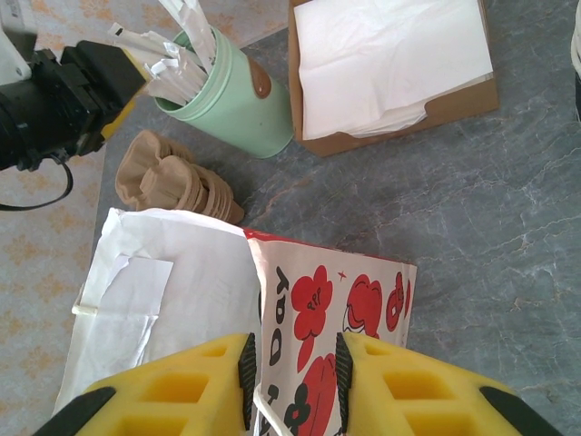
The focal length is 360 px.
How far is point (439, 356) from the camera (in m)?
0.335
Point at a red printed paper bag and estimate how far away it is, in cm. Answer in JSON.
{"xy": [321, 292], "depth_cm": 19.6}
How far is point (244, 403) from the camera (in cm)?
8.0
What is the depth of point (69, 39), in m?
0.610
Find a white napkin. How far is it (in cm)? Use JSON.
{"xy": [378, 56], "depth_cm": 38.5}
